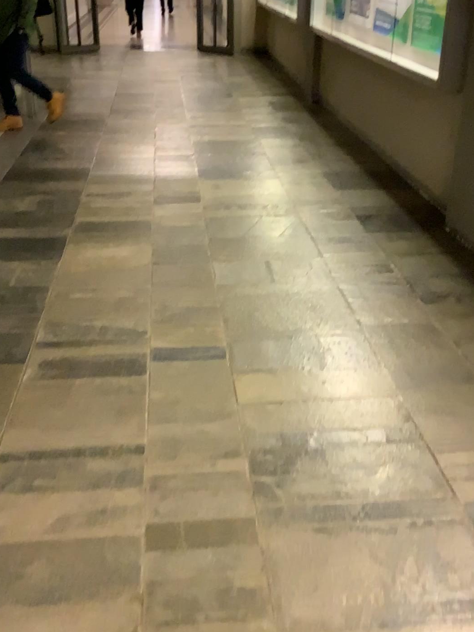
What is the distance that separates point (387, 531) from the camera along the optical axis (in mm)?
1945

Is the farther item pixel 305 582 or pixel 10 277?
pixel 10 277

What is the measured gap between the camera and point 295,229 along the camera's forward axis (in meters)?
4.05

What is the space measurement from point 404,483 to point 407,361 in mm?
738

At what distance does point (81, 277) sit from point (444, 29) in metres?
2.36

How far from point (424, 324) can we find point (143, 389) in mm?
1251

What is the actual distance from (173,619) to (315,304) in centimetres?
177

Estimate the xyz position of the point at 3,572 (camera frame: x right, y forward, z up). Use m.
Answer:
(-0.57, 1.80, -0.63)

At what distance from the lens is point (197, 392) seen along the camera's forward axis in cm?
255

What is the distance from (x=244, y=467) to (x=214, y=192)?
272 centimetres

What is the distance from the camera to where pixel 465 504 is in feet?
6.72

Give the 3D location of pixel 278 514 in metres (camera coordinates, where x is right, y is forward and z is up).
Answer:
(0.11, 2.00, -0.54)

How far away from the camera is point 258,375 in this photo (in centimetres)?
265

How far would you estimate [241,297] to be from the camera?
3241 mm

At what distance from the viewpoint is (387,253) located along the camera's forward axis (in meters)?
3.78

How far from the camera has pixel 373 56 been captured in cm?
484

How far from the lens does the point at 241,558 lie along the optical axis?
1.85m

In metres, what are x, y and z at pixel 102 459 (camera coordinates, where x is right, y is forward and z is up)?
(-0.41, 2.20, -0.44)

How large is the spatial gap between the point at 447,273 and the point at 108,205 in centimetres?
204

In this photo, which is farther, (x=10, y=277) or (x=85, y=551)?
(x=10, y=277)
